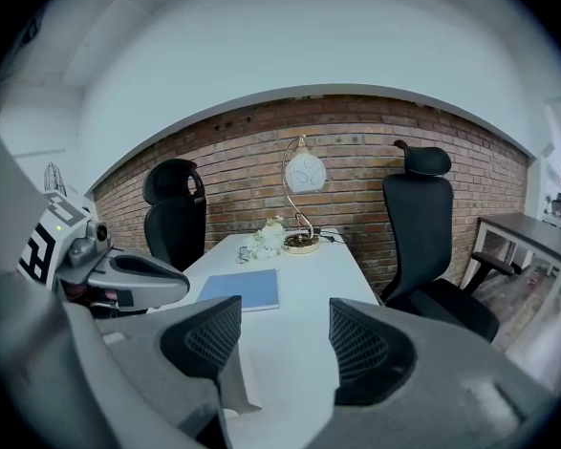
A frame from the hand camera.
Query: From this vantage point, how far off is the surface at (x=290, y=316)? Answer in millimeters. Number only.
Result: 265
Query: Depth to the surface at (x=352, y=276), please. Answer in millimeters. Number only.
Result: 353
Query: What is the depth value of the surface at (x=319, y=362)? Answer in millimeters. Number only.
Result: 165
